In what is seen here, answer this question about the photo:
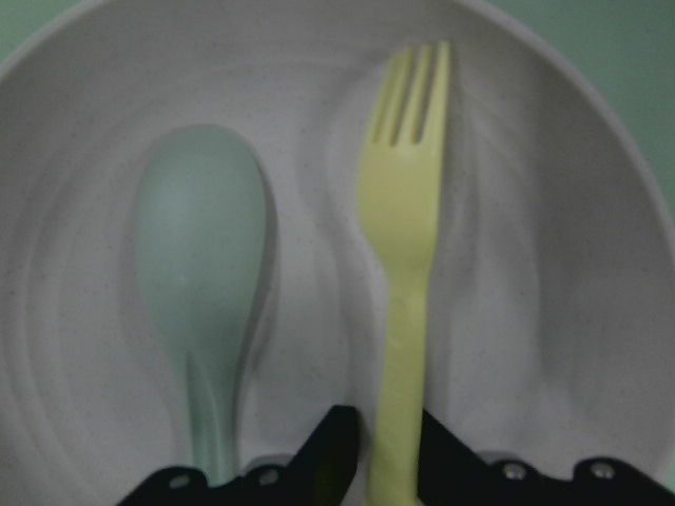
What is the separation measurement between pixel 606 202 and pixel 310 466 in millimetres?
94

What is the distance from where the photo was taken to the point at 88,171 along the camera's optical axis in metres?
0.133

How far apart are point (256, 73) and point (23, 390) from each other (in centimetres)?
11.3

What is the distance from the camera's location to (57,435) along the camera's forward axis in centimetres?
14.9

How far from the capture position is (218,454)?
15.1cm

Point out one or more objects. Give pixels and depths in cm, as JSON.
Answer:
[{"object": "white plate", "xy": [548, 315], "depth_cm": 14.0}, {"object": "pale grey-green spoon", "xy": [200, 232], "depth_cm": 12.5}]

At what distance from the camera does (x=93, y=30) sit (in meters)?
0.108

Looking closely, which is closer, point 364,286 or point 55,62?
point 55,62

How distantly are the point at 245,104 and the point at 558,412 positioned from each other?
0.126m

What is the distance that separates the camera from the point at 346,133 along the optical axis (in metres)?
0.133

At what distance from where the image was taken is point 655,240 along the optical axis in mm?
112

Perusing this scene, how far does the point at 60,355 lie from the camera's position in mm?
145

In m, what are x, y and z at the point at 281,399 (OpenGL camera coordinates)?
(-0.018, -0.044, -0.149)

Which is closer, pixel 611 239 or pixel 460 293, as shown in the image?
pixel 611 239

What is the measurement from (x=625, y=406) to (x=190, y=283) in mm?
120

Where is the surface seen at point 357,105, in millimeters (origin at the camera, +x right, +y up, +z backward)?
(5, 40, -131)

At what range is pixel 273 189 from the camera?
5.41 inches
